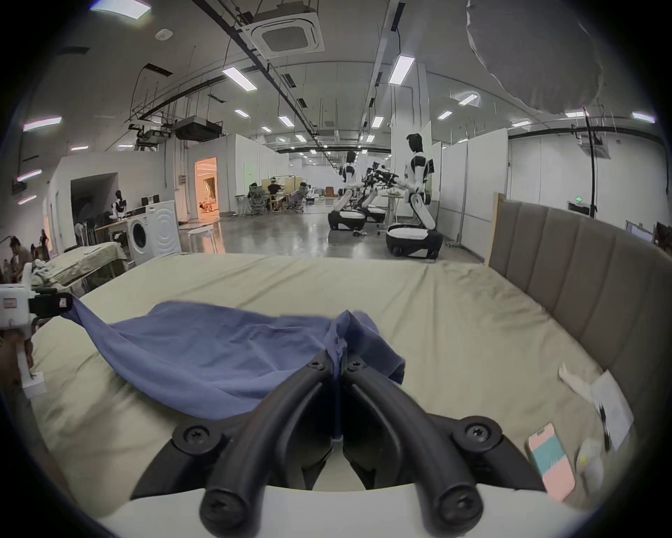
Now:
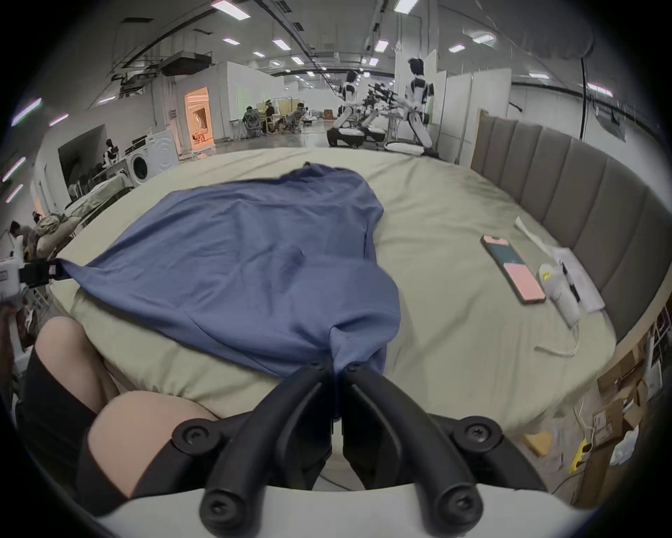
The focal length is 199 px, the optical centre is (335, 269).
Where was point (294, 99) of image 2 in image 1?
[297, 178]
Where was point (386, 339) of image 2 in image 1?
out of view
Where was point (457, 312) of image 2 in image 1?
out of view
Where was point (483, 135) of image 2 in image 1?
[504, 226]
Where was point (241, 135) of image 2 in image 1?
[246, 211]
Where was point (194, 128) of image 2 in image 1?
[202, 197]
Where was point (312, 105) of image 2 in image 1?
[314, 183]
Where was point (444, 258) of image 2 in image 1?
out of view
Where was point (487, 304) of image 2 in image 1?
out of view
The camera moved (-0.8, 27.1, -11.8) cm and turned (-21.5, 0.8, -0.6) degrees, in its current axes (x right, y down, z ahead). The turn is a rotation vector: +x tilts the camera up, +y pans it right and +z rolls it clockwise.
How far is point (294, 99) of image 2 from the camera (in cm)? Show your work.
Match in image 1: (297, 178)
Lens distortion: too large to triangulate
Estimated depth: about 549.0 cm
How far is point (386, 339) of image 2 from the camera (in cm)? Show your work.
Match in image 1: out of view, so can't triangulate
Estimated depth: about 13.0 cm
